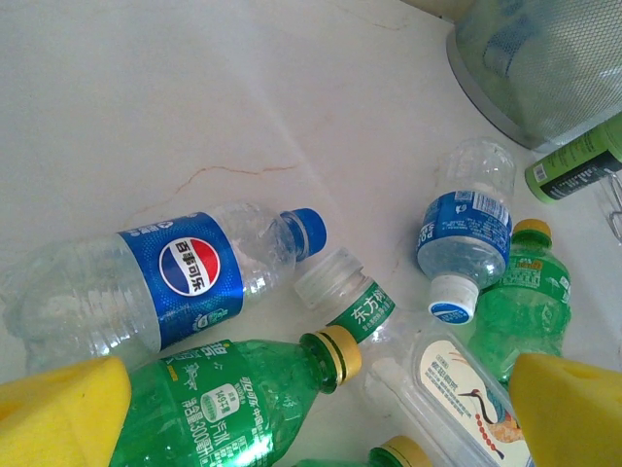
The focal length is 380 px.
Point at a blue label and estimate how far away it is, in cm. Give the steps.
Position in the image: (185, 255)
Edge pixels: (168, 221), (207, 325)
Size in pixels = √((207 - 168)² + (325 - 221)²) = 111 px
Actual size ≈ 5.2 cm
Distance = focal length × actual size / size in pixels = 380 × 5.2 / 111 = 17.8 cm
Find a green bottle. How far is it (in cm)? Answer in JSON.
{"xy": [523, 311], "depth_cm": 26.0}
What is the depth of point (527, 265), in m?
0.281
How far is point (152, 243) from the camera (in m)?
0.164
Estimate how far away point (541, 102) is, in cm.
40.5
